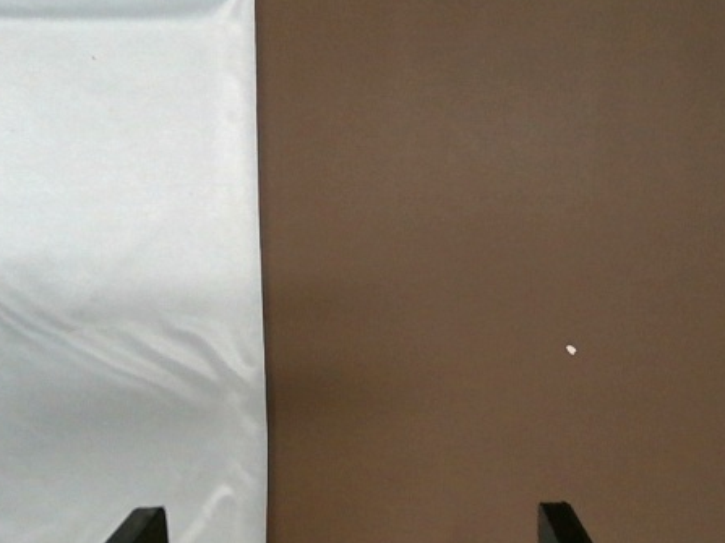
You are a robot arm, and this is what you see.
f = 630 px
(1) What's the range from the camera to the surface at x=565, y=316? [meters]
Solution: 0.602
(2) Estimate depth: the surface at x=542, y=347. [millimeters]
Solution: 605
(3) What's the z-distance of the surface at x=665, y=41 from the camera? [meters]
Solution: 0.572
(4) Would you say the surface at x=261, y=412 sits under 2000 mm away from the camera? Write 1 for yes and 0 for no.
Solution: 1
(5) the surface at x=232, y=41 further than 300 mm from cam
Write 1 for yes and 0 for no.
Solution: 1
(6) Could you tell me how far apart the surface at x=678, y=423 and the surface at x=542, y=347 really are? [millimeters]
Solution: 163
